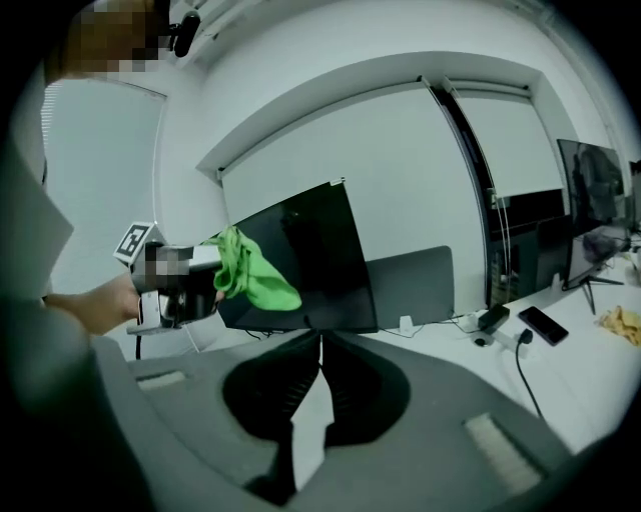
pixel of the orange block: not found
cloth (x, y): (250, 269)
